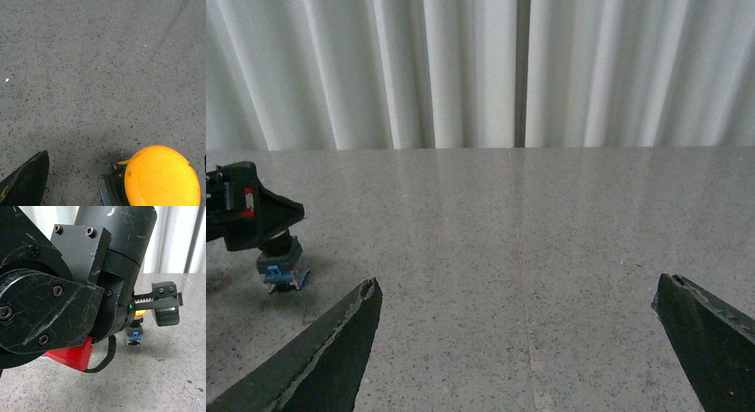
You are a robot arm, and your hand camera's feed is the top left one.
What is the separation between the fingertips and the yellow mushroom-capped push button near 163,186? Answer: 2.7 centimetres
